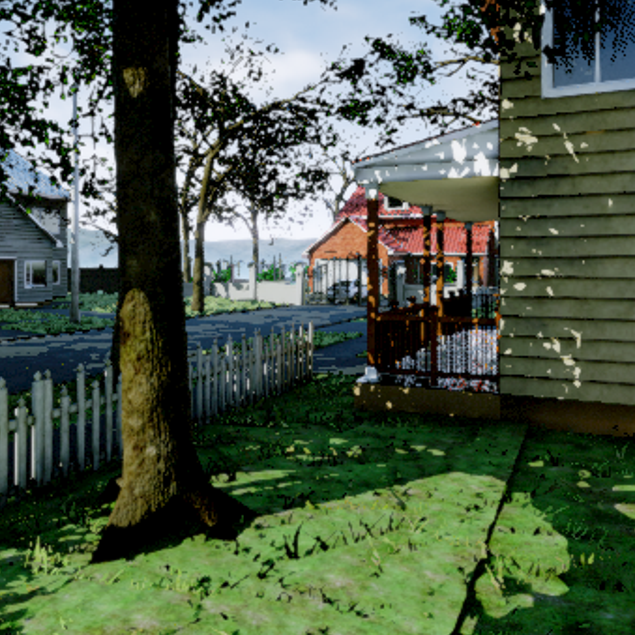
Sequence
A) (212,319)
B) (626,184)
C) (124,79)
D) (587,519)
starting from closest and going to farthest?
(124,79) < (587,519) < (626,184) < (212,319)

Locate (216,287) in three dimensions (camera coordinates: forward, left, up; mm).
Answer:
(38601, 6508, 2092)

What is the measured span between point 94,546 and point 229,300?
3156cm

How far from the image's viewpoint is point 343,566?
4.10m

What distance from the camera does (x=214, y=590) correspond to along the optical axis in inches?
148

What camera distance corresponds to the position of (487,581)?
3.97m

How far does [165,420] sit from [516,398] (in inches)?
191

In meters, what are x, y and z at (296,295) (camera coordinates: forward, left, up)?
(36.13, 1.23, 1.51)

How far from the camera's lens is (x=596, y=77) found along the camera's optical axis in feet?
22.9

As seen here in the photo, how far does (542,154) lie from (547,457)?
3.61m

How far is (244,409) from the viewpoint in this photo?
8.94 m

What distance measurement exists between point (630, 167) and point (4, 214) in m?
28.9

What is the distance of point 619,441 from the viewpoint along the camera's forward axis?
7.06m

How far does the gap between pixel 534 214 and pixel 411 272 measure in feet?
124

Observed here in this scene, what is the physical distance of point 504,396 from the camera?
7761 millimetres

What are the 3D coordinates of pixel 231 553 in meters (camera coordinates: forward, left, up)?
(4.32, 0.60, -1.61)

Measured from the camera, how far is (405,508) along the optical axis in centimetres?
505

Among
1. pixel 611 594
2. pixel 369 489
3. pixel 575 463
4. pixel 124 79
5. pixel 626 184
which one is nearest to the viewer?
pixel 611 594

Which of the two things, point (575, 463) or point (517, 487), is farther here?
point (575, 463)

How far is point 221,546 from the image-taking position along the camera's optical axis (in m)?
4.43

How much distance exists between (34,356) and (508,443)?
40.2ft

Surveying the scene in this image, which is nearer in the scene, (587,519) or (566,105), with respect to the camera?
(587,519)

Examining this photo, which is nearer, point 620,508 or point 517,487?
point 620,508
